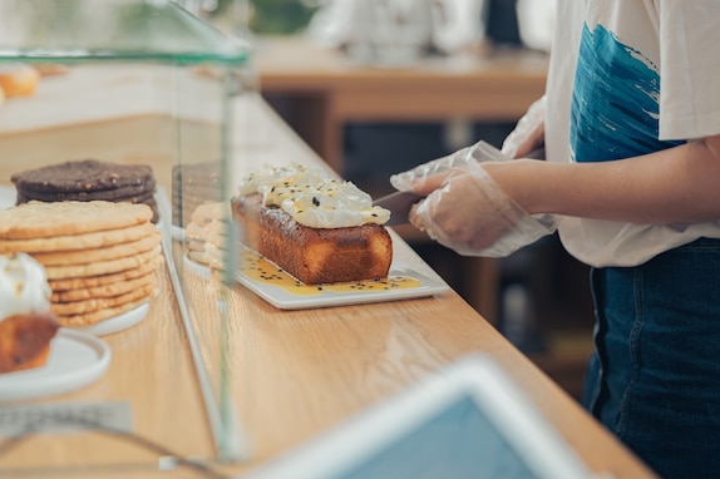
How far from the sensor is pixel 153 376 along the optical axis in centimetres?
102

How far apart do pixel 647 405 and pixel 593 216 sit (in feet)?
0.96

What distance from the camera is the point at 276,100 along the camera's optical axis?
370cm

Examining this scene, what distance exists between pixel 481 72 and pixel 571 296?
932 mm

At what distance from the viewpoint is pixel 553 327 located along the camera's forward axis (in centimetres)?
362

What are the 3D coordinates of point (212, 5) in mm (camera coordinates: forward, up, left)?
(2231, 487, 307)

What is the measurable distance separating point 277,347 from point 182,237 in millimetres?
166

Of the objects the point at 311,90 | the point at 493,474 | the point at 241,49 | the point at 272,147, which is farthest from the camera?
the point at 311,90

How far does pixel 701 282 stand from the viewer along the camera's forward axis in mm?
1349

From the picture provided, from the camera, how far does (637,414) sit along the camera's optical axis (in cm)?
143

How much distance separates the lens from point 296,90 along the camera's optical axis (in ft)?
10.7

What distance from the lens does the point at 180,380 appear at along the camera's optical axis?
101cm

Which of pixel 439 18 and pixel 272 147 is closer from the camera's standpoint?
pixel 272 147

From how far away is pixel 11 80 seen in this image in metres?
1.89

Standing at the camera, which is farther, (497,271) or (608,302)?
(497,271)

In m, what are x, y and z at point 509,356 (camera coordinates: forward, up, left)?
(1.09, -0.12, -0.15)

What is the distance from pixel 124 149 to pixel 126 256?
429mm

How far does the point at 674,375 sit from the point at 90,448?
0.80 metres

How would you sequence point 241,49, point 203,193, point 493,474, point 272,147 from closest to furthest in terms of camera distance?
point 493,474 < point 241,49 < point 203,193 < point 272,147

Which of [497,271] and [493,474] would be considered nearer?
[493,474]

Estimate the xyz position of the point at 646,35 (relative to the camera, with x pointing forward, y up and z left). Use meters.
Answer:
(1.29, 0.25, -0.35)

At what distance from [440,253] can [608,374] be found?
213 centimetres

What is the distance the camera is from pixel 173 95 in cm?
130
